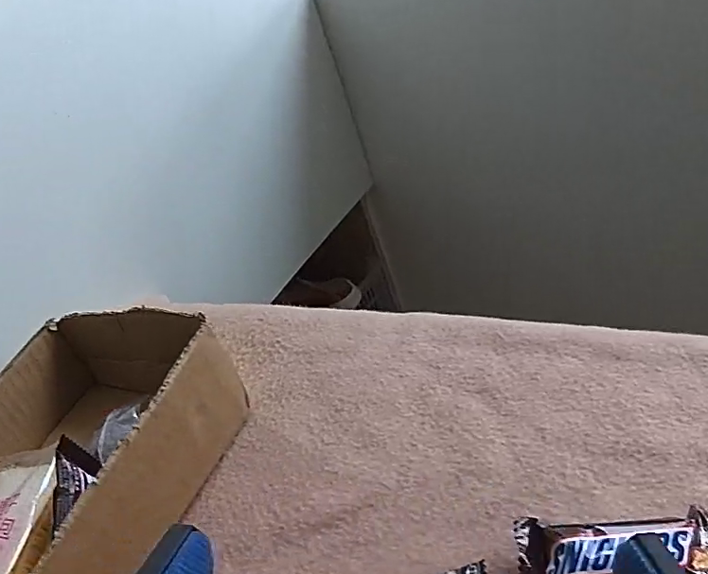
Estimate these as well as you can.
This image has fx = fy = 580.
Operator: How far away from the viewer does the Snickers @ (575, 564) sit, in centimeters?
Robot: Approximately 17.2 cm.
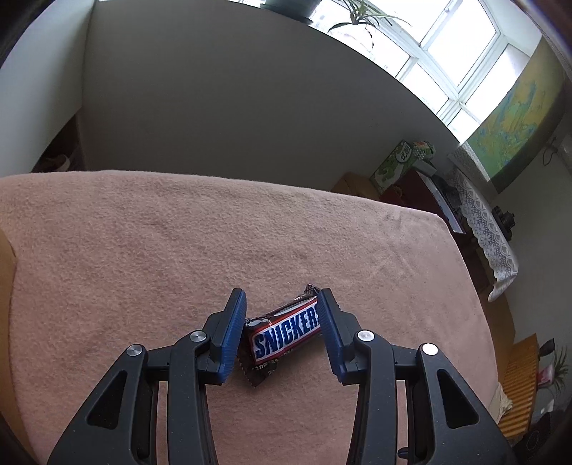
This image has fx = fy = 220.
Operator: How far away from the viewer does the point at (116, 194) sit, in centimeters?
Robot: Approximately 13.5 cm.
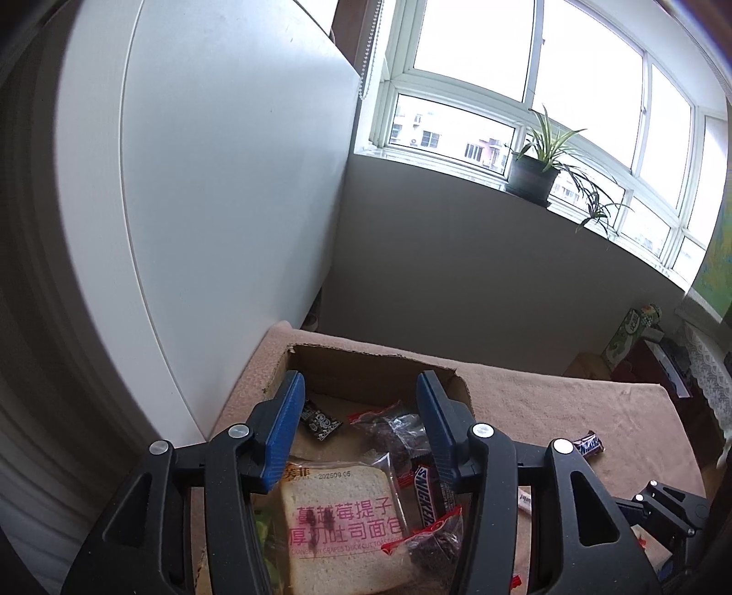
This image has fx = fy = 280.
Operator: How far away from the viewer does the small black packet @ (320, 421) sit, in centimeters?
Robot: Approximately 23.7 cm.
